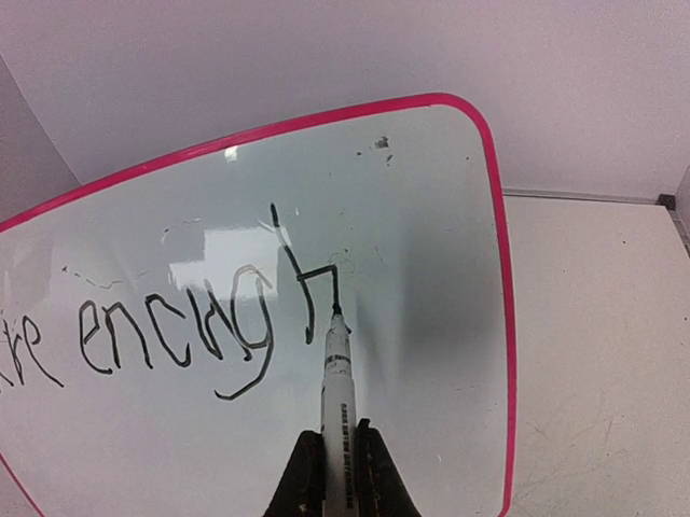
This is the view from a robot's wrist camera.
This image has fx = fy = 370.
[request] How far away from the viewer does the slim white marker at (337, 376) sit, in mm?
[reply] 104
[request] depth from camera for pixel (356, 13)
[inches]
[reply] 14.1
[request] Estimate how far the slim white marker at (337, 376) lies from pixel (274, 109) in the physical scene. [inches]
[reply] 18.1
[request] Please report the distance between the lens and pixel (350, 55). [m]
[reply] 0.402
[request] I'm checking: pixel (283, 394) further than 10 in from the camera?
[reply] nope
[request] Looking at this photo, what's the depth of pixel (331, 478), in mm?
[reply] 70
